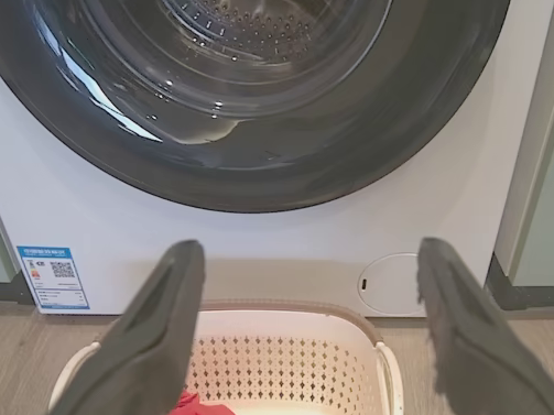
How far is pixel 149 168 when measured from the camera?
1.912 ft

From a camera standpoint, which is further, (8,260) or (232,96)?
(8,260)

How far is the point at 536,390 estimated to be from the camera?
68 mm

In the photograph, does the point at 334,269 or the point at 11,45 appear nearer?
the point at 11,45

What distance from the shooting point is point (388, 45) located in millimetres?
499

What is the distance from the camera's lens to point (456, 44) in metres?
0.472

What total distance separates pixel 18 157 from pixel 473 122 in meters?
0.501

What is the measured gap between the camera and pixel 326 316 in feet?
1.944

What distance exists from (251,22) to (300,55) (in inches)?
2.27

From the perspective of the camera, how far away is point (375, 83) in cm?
51.8

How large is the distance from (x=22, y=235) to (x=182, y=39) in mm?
329

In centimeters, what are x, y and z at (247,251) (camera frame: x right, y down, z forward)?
(-3.6, 5.6, 68.8)

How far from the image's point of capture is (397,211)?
0.632 metres

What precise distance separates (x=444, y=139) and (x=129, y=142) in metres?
0.330

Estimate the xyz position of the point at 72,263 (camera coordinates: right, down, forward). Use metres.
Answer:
(-0.260, 0.072, 0.722)

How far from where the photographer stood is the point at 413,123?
1.699ft

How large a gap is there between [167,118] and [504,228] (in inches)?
17.15

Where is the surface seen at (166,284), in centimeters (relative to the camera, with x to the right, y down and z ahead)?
(-1.8, 1.3, 9.4)

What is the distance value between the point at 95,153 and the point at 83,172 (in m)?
0.067

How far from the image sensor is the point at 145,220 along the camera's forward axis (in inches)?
26.34
